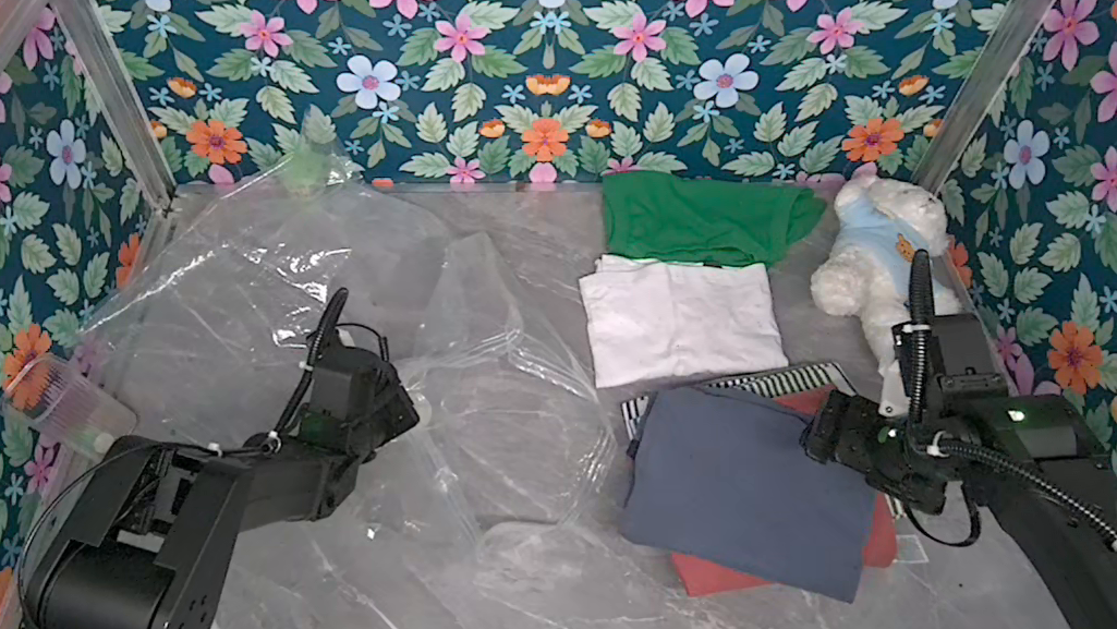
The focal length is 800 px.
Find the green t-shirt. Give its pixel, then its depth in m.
(665, 216), 1.176 m
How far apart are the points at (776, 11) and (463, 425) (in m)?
0.667
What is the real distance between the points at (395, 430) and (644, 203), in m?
0.534
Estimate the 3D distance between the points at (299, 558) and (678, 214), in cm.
69.0
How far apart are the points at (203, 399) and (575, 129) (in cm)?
63.5
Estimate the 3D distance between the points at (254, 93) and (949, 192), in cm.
104.4
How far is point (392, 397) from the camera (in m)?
0.870
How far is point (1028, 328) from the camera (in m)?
1.040
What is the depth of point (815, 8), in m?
1.037
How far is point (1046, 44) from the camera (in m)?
1.002
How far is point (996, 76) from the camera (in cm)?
108.2
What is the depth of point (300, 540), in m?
0.893
